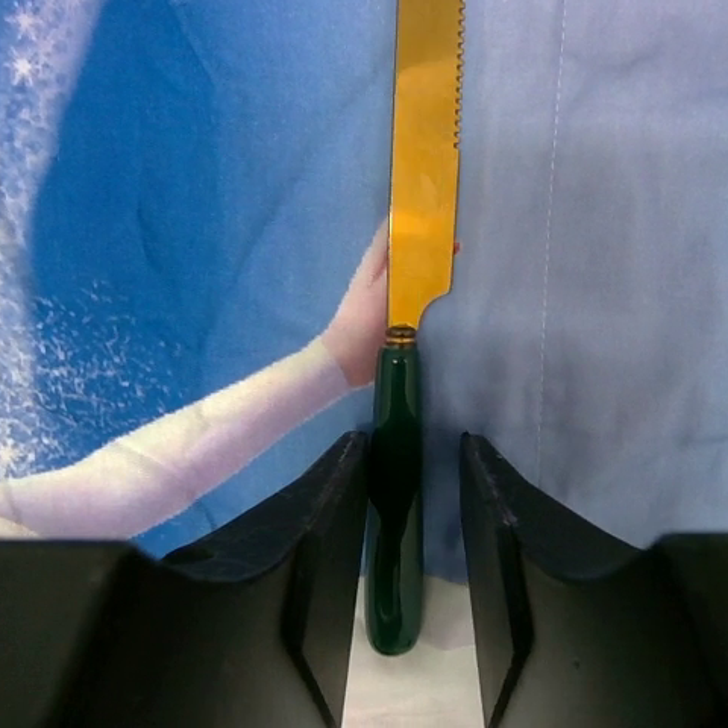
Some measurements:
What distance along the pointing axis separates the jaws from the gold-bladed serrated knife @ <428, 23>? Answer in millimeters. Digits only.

59

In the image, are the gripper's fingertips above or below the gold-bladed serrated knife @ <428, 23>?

below

